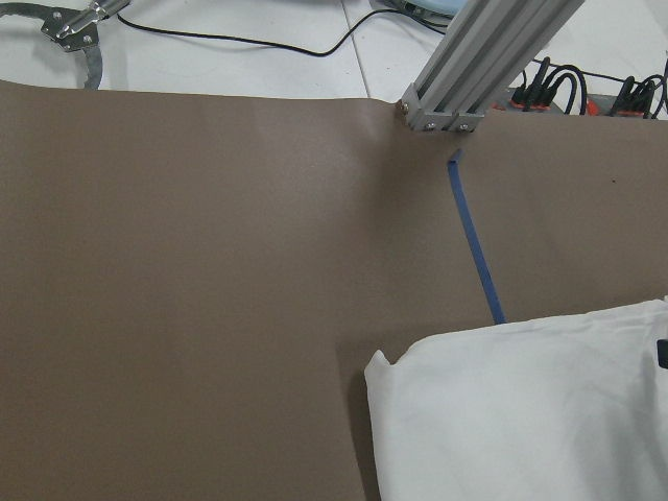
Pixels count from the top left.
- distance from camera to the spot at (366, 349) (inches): 12.7
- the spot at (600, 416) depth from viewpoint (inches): 13.9
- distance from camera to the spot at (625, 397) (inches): 14.5
